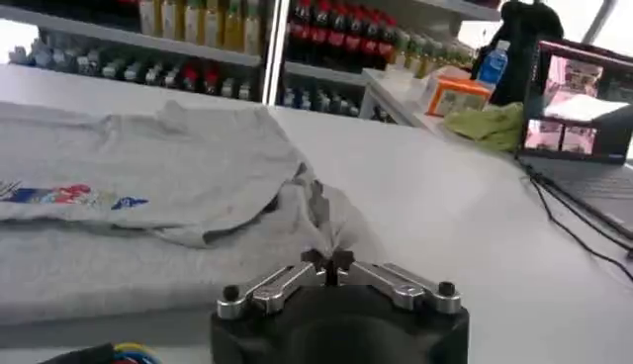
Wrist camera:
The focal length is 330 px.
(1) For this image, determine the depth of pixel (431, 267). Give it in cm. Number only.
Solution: 33.1
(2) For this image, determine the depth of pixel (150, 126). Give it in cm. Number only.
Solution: 43.9
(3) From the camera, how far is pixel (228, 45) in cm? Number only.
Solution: 125.2
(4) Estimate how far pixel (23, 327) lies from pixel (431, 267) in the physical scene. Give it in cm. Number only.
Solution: 32.3
